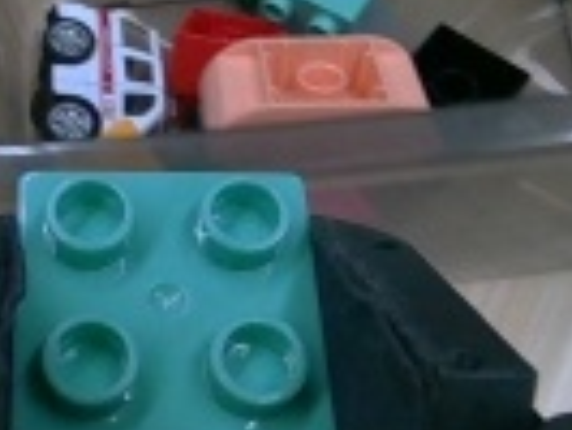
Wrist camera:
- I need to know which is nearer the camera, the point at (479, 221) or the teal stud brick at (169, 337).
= teal stud brick at (169, 337)
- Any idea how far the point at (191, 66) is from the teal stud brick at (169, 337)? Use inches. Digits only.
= 7.9
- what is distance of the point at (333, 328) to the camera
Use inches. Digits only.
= 3.7
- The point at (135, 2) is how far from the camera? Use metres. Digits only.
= 0.330
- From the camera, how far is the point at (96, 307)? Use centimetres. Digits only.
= 9.3
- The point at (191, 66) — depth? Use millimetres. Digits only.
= 284
